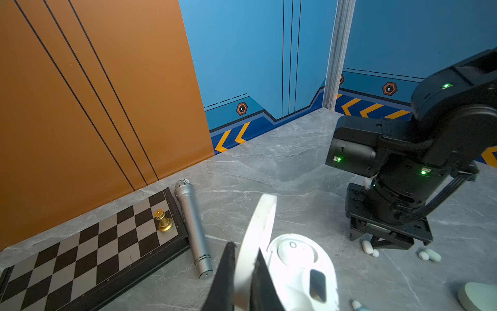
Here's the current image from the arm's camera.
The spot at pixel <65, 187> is 75 mm above the tabletop.
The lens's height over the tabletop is 348 mm.
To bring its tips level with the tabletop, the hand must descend 253 mm.
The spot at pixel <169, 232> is 37 mm above the tabletop.
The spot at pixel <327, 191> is 0 mm above the tabletop.
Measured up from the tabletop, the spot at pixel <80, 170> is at 104 mm.
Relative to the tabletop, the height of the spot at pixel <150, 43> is 330 mm.
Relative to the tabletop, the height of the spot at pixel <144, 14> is 382 mm.
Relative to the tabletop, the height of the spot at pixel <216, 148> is 0 mm.
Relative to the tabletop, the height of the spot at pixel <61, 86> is 286 mm.
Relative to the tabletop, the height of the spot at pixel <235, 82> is 196 mm.
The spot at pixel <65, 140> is 181 mm above the tabletop.
